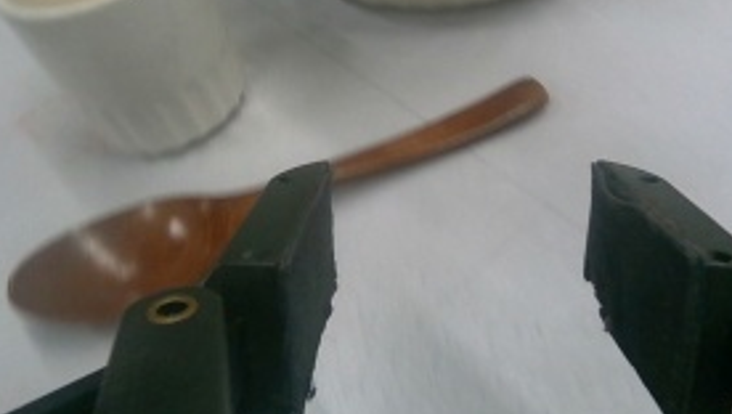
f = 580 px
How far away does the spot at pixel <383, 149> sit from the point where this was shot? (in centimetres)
Approx. 20.6 centimetres

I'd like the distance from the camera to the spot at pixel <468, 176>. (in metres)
Approx. 0.195 metres

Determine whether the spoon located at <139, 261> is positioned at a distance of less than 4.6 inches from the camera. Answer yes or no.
No

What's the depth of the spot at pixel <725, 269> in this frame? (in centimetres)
Approx. 6.5 centimetres

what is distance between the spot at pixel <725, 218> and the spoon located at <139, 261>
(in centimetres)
Approx. 18.5 centimetres

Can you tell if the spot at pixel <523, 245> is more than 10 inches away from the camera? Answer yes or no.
No

